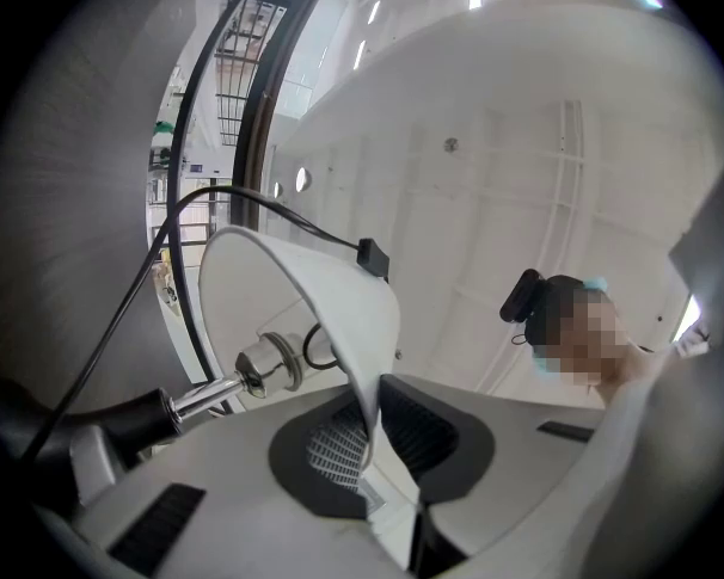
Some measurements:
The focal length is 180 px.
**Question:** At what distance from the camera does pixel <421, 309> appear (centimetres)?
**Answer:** Its depth is about 283.6 centimetres.

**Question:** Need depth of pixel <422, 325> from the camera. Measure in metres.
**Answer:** About 2.845 metres.

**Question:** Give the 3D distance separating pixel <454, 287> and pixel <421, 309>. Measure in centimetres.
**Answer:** 67.4 centimetres or so.

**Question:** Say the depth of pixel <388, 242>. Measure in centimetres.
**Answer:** Estimated at 319.9 centimetres.

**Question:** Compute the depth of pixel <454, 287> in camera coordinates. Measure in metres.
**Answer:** 2.396 metres from the camera.

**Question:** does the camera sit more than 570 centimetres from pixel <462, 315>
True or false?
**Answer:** False

